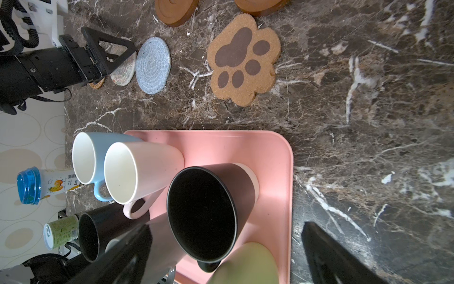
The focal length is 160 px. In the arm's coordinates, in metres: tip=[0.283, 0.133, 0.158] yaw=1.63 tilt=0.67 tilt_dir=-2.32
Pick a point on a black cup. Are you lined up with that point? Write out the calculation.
Black cup: at (199, 223)
Where the gripper would land if it went straight down: (275, 179)
Gap right in the picture ≈ -0.080 m
Gap up in the picture ≈ -0.047 m
Picture right, in the arm's axes = (cos(yaw), sin(yaw)) = (cos(1.63), sin(1.63)) = (-0.059, 0.998)
Picture up, in the arm's axes = (-sin(yaw), cos(yaw)) = (-0.998, -0.059)
Move = gap right · picture right + gap up · picture up = -0.080 · (-0.059, 0.998) + (-0.047) · (-0.998, -0.059) = (0.052, -0.077) m
New position = tip + move = (0.283, 0.133) + (0.052, -0.077) = (0.335, 0.056) m
Distance to move = √(0.052² + (-0.077)²) = 0.093 m
Lined up (within 0.02 m)? 0.093 ≥ 0.02, so no
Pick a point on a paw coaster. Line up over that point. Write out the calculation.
Paw coaster: at (243, 52)
Where the gripper would land if it went straight down: (275, 179)
Gap right in the picture ≈ -0.044 m
Gap up in the picture ≈ 0.173 m
Picture right, in the arm's axes = (cos(yaw), sin(yaw)) = (cos(1.63), sin(1.63)) = (-0.059, 0.998)
Picture up, in the arm's axes = (-sin(yaw), cos(yaw)) = (-0.998, -0.059)
Move = gap right · picture right + gap up · picture up = -0.044 · (-0.059, 0.998) + 0.173 · (-0.998, -0.059) = (-0.170, -0.054) m
New position = tip + move = (0.283, 0.133) + (-0.170, -0.054) = (0.113, 0.079) m
Distance to move = √((-0.170)² + (-0.054)²) = 0.178 m
Lined up to begin with (within 0.02 m)? 0.178 ≥ 0.02, so no
